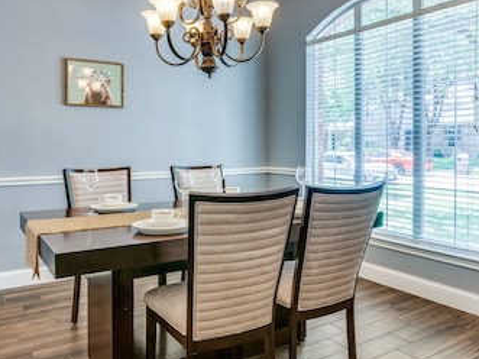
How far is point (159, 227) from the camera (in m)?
1.978
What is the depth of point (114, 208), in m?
2.535
